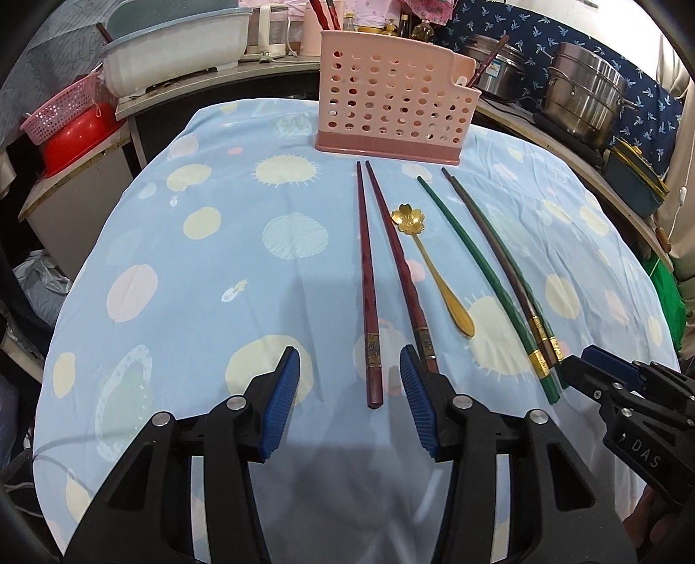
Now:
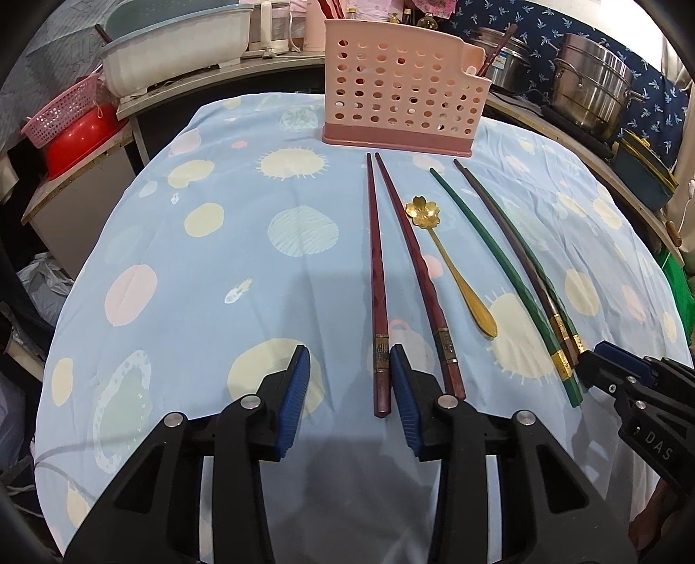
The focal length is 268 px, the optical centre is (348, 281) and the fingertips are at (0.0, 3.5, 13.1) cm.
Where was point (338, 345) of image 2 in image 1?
[329, 342]
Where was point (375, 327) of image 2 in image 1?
[367, 326]
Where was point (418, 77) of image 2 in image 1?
[409, 88]
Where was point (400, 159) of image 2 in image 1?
[390, 167]
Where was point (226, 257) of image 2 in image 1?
[222, 259]
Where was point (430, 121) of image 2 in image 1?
[419, 131]
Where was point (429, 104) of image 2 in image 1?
[419, 114]
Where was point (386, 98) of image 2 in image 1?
[377, 108]
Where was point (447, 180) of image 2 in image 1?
[434, 188]
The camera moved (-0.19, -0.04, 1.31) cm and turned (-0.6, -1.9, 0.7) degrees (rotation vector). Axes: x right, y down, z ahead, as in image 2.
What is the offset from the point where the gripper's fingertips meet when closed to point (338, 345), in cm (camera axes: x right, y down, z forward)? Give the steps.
In image 1: (329, 342)
Lens distortion: small
With the camera's turn undone = (329, 342) rotated by (0.6, 1.9, -0.7) degrees = (339, 339)
Shift in y = 339 − 345 = -6 px, too small to triangulate
Depth ≈ 13.1 cm
Right of the camera = (x − centre x) × depth / focal length = (338 − 348) × 13.1 / 268 = -0.5 cm
Down from the camera = (y − centre y) × depth / focal length = (345 − 281) × 13.1 / 268 = 3.1 cm
From the fingertips = (right, down, depth) − fingertips = (-0.5, 3.1, 13.1) − (0.0, 3.5, 13.1) = (-0.5, -0.4, 0.0) cm
Would closing now pinch that exact spot? yes
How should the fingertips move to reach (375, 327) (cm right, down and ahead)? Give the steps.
In image 1: (367, 326)
Lens distortion: small
With the camera's turn undone = (367, 326) rotated by (0.6, 1.9, -0.7) degrees = (376, 323)
Shift in y = 323 − 327 = -4 px, too small to triangulate
Depth ≈ 13.6 cm
Right of the camera = (x − centre x) × depth / focal length = (375 − 348) × 13.6 / 268 = 1.4 cm
Down from the camera = (y − centre y) × depth / focal length = (327 − 281) × 13.6 / 268 = 2.3 cm
From the fingertips = (right, down, depth) − fingertips = (1.4, 2.3, 13.6) − (0.0, 3.5, 13.1) = (1.4, -1.2, 0.5) cm
Would closing now pinch that exact spot? maybe
